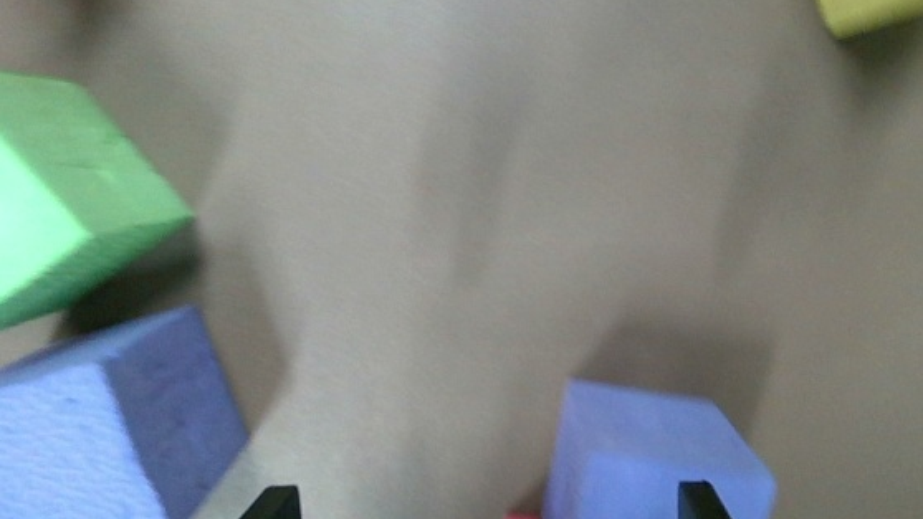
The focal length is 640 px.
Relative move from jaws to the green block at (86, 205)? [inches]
Left 4.5 in, then up 2.8 in, then forward 1.0 in.

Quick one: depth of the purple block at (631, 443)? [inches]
7.6 in.

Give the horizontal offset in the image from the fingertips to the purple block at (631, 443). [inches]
Right 1.6 in.

